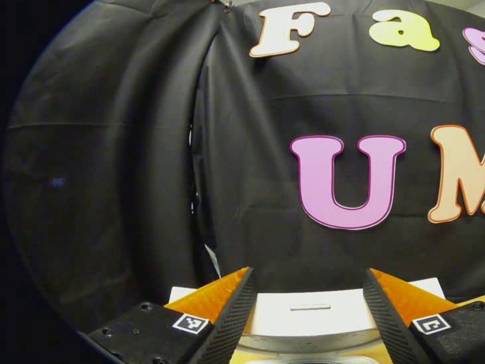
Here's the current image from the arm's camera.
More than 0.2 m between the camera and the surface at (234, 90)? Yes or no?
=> Yes
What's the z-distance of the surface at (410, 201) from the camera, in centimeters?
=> 40.0 cm
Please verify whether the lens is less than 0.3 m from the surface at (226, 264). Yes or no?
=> No
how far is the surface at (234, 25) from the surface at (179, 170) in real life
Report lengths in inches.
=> 25.9 in
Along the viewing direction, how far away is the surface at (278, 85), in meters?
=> 0.561 m
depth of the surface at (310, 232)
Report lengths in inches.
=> 20.7 in
